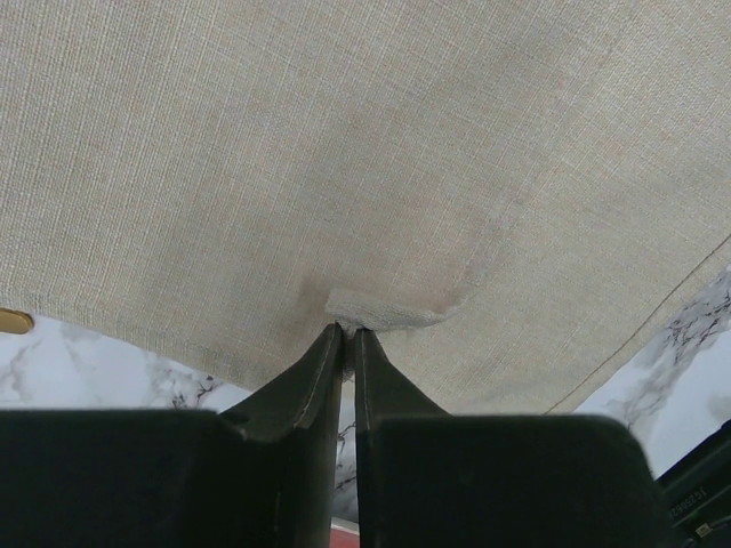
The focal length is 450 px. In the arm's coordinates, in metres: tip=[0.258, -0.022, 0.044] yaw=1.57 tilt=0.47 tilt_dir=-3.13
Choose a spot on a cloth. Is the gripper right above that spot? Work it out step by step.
Cloth: at (222, 162)
Going straight down, the gripper lands at: (353, 295)
Error right in the image ~ -0.044 m
Error up in the image ~ 0.053 m
Image right, in the arm's axes = (cos(yaw), sin(yaw)) = (cos(1.57), sin(1.57)) = (0.001, 1.000)
Image up, in the arm's axes = (-sin(yaw), cos(yaw)) = (-1.000, 0.001)
Move = error right * image right + error up * image up = -0.044 * (0.001, 1.000) + 0.053 * (-1.000, 0.001) = (-0.053, -0.044) m
New position = tip + move = (0.258, -0.022) + (-0.053, -0.044) = (0.205, -0.066) m
Length of the move = sqrt((-0.053)**2 + (-0.044)**2) = 0.069 m
Lined up (within 0.02 m)? 0.069 >= 0.02, so no
